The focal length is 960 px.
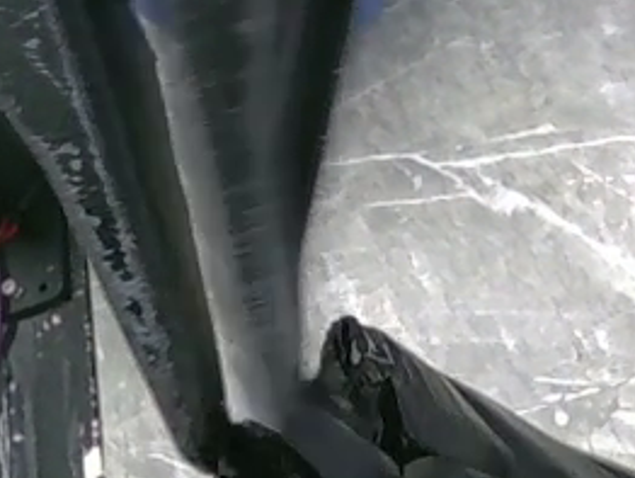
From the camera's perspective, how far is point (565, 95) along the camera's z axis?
52.3cm

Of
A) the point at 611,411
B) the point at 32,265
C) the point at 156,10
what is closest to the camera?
the point at 156,10

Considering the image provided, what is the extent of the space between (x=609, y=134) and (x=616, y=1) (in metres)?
0.083

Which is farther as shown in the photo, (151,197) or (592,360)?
(592,360)

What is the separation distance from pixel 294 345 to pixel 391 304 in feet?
1.309

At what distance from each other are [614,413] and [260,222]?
37.1cm

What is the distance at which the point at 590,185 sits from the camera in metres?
0.494

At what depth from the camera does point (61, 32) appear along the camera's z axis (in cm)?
9.8

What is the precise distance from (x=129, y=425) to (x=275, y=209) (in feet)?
1.517

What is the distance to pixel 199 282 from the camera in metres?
0.109

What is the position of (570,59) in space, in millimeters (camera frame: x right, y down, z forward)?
(137, -96, 531)

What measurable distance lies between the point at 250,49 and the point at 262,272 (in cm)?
2.4

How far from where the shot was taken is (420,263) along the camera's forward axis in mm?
513

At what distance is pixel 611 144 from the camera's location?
1.638 ft

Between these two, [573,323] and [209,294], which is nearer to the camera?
[209,294]

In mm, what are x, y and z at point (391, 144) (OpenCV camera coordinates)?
(42, -53, 555)

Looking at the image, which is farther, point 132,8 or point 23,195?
point 23,195

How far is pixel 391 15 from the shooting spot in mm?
596

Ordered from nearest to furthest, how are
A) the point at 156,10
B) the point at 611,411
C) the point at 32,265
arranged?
the point at 156,10 → the point at 611,411 → the point at 32,265

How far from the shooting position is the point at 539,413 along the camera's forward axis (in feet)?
1.482

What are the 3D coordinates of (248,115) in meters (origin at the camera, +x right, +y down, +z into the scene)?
(-0.007, -0.013, 0.103)

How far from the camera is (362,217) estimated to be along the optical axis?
541 mm

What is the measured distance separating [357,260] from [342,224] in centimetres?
2.6
